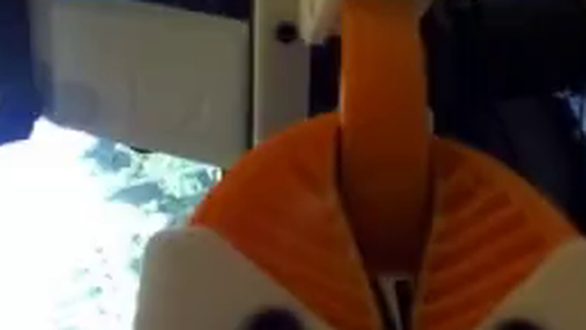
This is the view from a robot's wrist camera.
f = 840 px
What distance is point [51, 292] from the camera at?
=> about 2.837 m
Where along the depth axis is point [97, 28], counting from the camera?
=> about 0.332 m
Straight-line distance, point [523, 319] to point [88, 234]?
=> about 2.888 m
Could you estimate how far point [186, 60] is from the camera?
=> about 0.321 m
Which of the two, point [88, 234] or point [88, 12], is further from the camera?
=> point [88, 234]
please estimate depth for point [523, 319]
=> about 0.143 m
Where along the depth axis is point [40, 214], counting from the camera?
=> about 2.973 m
